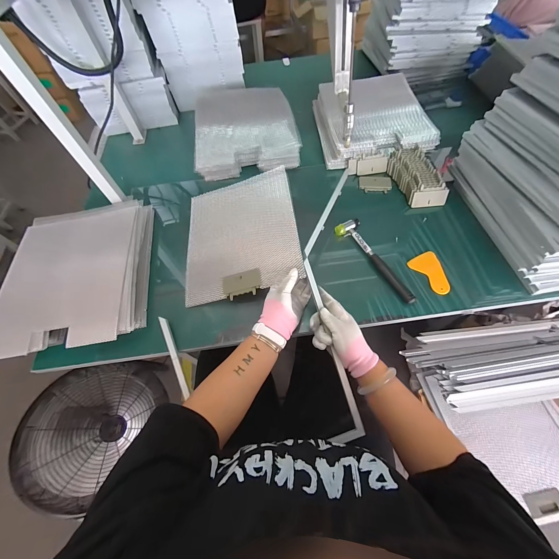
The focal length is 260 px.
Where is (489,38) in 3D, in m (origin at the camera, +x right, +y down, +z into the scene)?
(0.723, -0.830, 0.879)

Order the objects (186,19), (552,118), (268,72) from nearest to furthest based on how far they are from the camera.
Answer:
(552,118), (186,19), (268,72)

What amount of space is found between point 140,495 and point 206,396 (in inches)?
6.80

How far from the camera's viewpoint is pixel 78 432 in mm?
812

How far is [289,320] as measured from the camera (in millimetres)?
480

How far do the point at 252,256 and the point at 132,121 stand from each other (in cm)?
64.3

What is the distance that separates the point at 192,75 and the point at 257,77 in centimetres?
33.9

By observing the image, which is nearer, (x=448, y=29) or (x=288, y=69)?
(x=448, y=29)

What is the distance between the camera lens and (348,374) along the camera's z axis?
1.546ft

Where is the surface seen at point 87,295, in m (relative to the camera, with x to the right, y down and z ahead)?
(-0.446, 0.037, 0.594)

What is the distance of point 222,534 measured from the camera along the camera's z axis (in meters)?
0.22

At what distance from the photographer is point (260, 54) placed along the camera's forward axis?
199.8 cm

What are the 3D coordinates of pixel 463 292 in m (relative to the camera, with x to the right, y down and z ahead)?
(0.500, 0.034, 0.697)

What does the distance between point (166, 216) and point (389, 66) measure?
104.2 cm

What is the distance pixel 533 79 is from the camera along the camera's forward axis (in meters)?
0.44

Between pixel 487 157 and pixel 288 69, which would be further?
pixel 288 69

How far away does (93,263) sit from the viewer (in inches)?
24.48

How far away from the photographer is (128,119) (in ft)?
2.59

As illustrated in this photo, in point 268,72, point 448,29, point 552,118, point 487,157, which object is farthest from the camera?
point 268,72

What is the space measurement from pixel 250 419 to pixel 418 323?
84.5 cm

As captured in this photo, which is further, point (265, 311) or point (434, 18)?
point (434, 18)

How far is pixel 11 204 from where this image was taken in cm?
160.6

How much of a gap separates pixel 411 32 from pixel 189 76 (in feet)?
2.35
